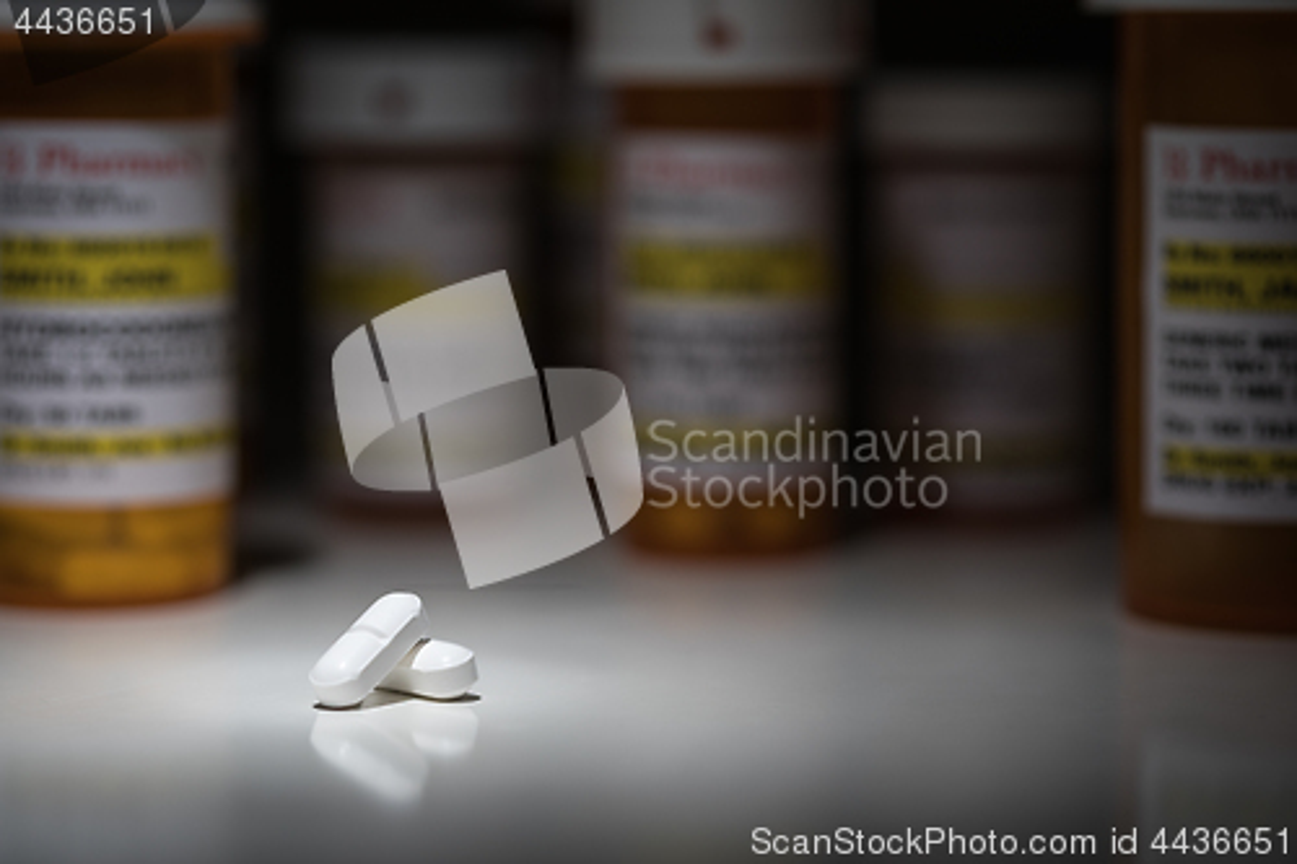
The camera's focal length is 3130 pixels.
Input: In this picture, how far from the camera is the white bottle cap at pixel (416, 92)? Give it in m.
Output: 0.468 m
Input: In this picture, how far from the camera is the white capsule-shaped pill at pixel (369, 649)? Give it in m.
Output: 0.374 m
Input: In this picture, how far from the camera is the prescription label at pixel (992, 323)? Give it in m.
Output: 0.474 m
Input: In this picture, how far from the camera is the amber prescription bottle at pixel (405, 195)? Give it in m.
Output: 0.472 m
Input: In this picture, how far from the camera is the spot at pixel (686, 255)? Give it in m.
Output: 0.451 m
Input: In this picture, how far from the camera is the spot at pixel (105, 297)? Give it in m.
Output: 0.415 m
